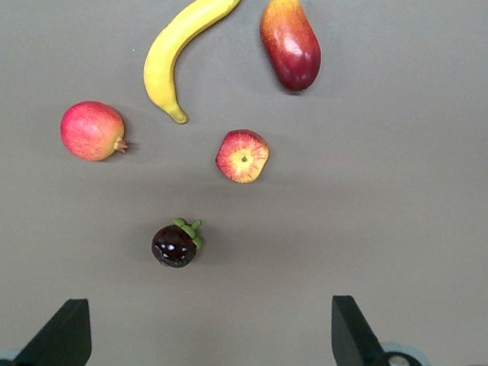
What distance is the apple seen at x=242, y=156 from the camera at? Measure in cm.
The depth at the apple seen at x=242, y=156 is 51.6 centimetres.
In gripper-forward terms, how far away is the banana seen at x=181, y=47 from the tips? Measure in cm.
To be level with the banana seen at x=181, y=47, the gripper must still advance 37.6 centimetres.
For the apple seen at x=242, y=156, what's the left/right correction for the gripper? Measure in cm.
To line the gripper up with the apple seen at x=242, y=156, it needs to move 1.4 centimetres to the right.
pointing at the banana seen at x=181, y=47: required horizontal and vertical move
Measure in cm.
For a straight-on approach to the banana seen at x=181, y=47, shift the end effector 6.4 centimetres to the left and 16.4 centimetres up.
